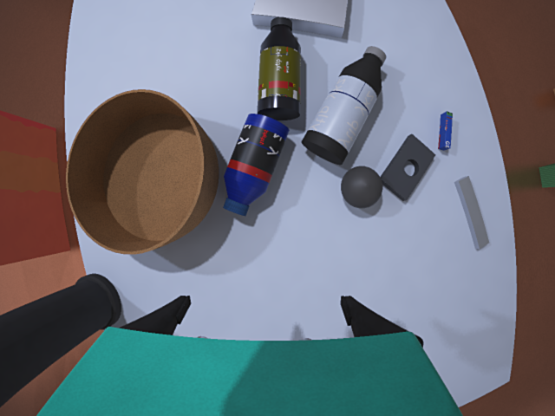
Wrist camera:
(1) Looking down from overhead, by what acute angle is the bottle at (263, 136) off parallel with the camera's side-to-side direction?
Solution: 69 deg.
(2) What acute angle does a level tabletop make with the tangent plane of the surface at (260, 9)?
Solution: 1 deg.
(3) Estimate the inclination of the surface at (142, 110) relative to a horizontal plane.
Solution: 86 deg.
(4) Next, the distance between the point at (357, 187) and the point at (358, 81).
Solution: 12.8 cm.
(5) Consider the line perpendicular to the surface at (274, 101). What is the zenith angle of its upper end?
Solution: 9 deg.
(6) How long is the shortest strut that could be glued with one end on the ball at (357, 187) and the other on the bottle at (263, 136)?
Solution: 8.2 cm.
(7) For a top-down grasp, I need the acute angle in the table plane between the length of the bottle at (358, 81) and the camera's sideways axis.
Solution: 61 deg.
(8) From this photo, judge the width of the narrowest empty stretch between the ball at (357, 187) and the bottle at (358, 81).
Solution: 1.1 cm.
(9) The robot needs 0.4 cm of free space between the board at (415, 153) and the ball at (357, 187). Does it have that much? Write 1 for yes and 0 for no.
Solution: 1
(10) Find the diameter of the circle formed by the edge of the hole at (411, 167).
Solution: 2.3 cm.
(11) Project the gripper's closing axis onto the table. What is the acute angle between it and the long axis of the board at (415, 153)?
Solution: 52 deg.
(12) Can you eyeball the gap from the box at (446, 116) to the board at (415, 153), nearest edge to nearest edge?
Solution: 1.7 cm.
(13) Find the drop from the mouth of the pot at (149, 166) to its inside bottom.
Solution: 8.0 cm.
